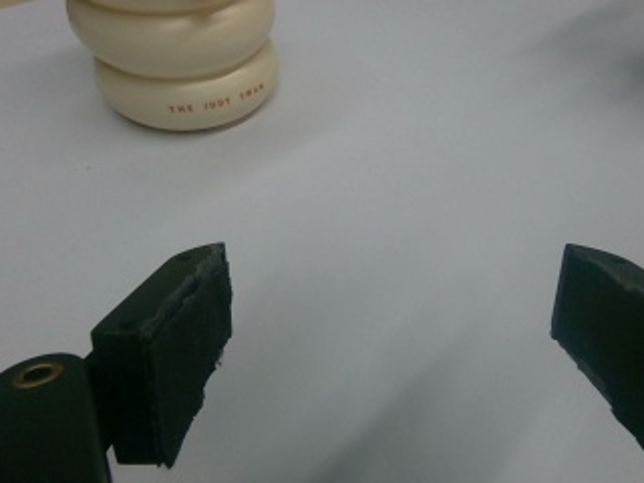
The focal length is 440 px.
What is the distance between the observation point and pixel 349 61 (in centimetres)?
30.8

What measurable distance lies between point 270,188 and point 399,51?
167 millimetres

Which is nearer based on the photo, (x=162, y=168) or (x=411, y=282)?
(x=411, y=282)

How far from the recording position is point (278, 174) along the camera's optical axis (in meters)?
0.235

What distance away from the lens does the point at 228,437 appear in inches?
6.06

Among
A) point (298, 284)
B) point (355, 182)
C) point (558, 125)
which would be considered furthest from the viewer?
point (558, 125)

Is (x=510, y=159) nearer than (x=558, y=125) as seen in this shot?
Yes

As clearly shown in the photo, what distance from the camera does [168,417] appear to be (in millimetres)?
71

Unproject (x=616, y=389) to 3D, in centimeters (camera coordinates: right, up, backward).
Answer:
(5.3, -2.6, -7.4)

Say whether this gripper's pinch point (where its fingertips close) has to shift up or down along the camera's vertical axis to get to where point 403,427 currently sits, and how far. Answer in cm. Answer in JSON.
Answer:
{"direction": "down", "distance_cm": 6.0}

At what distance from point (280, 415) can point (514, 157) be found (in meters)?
0.192

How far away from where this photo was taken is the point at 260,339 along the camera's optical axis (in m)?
0.177

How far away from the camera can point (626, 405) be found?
72 mm

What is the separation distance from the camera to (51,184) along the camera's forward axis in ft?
0.741

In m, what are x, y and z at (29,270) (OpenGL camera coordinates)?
(-0.124, -0.012, -0.194)

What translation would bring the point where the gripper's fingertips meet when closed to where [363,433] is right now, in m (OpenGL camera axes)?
(-0.003, -0.061, -0.043)

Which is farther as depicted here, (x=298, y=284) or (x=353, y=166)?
(x=353, y=166)

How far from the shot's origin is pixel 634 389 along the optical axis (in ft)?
0.230

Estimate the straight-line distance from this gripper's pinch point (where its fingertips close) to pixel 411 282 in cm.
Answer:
8.6

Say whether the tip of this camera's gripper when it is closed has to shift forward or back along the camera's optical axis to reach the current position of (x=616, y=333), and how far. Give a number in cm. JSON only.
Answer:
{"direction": "back", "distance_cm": 3.9}

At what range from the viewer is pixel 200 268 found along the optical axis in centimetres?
8.6

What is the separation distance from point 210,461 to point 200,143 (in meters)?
0.165

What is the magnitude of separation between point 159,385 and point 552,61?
0.358 meters

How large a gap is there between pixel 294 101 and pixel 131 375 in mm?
235

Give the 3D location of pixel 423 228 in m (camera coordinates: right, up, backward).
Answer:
(0.051, 0.007, -0.214)

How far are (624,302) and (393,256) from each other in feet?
0.435

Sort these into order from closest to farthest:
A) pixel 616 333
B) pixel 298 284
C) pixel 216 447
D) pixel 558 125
pixel 616 333 → pixel 216 447 → pixel 298 284 → pixel 558 125
